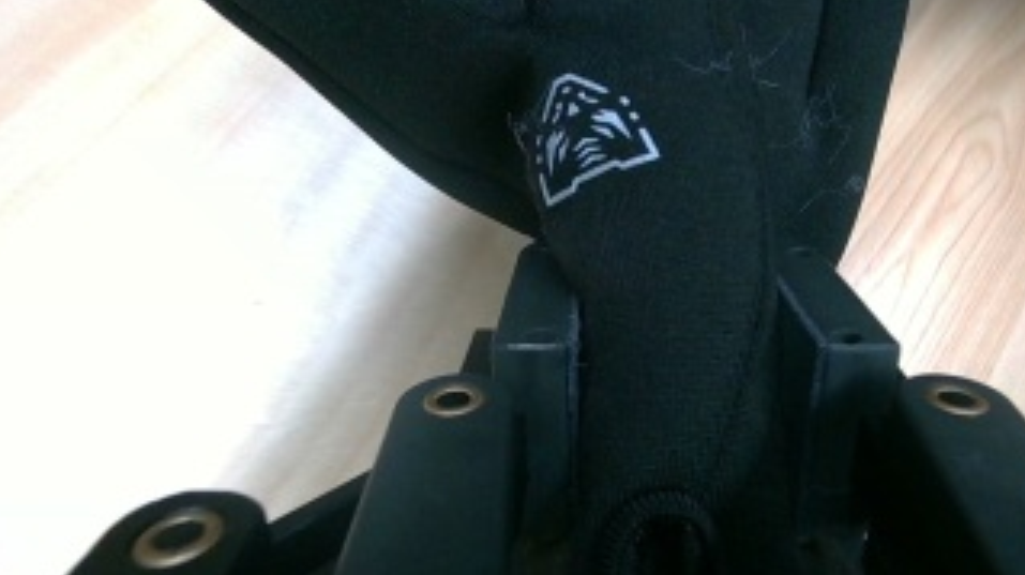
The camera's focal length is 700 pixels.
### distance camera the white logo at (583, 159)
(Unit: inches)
Looks like 3.7in.

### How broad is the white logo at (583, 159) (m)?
About 0.016m, judging by the image.

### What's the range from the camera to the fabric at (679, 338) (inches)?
3.4in.

